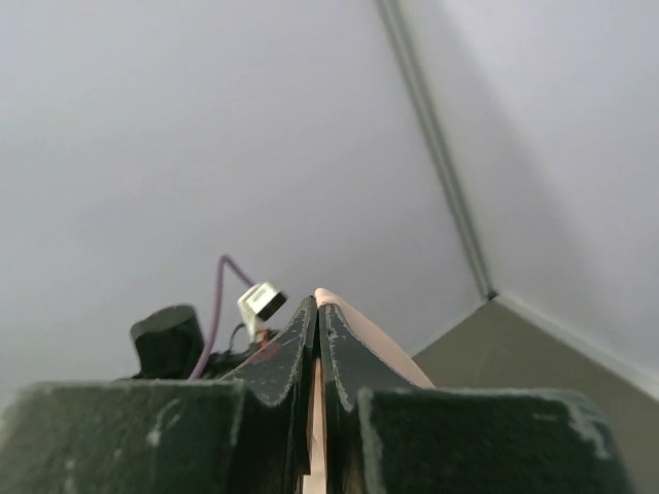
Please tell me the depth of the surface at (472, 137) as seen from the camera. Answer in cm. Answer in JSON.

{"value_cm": 68.7}

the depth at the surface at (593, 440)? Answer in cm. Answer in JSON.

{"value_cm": 3.1}

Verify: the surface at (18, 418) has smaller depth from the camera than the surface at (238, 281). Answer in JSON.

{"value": true}

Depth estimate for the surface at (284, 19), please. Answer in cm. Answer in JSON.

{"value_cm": 61.8}

